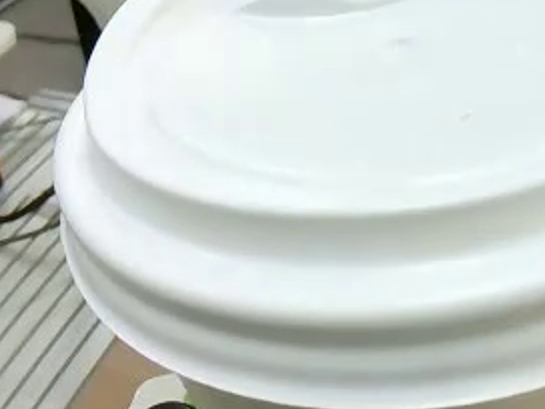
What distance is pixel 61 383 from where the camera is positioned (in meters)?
0.671

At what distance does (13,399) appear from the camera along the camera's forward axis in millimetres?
658

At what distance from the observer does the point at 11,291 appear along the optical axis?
77.3 cm

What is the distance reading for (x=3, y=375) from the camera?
26.87 inches
